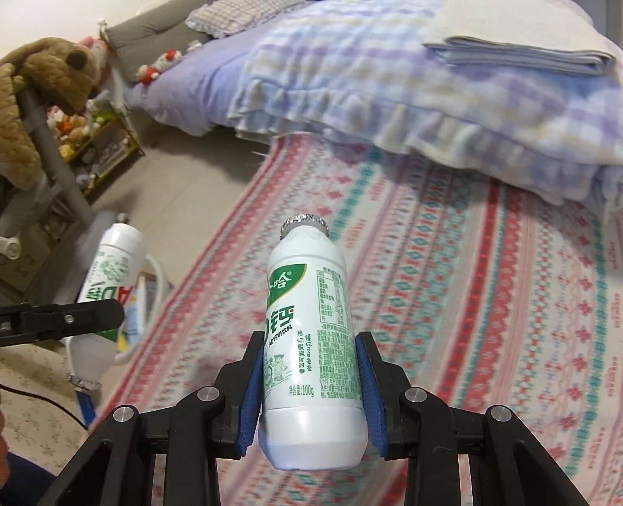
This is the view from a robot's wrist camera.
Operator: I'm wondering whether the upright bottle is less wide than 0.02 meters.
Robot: nope
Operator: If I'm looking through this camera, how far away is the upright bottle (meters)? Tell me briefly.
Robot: It's 0.096 meters away.
